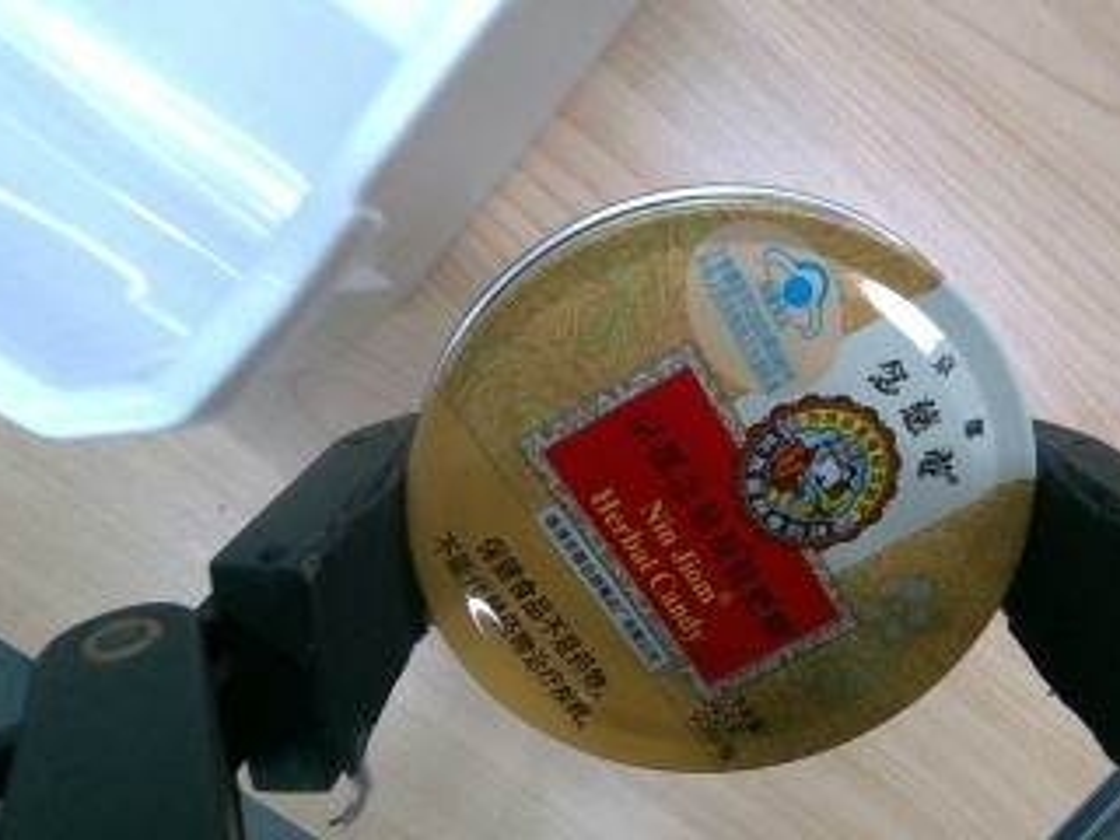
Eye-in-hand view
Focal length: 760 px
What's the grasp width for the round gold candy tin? 66 millimeters
